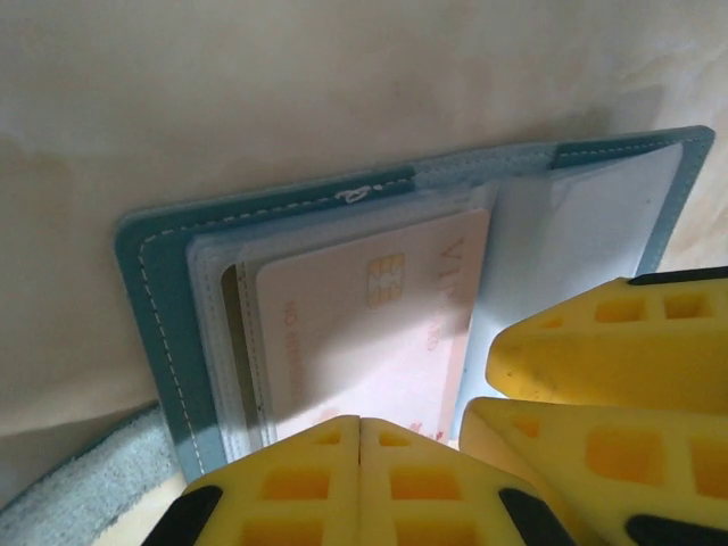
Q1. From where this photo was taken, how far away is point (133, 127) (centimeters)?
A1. ~6.6 cm

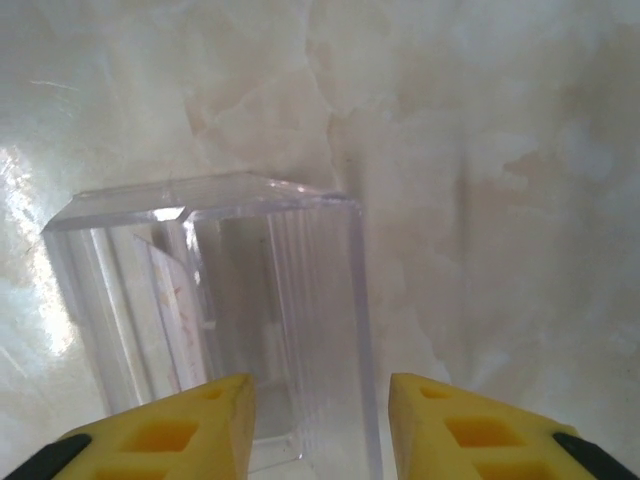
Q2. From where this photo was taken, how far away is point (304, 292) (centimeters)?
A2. ~14.3 cm

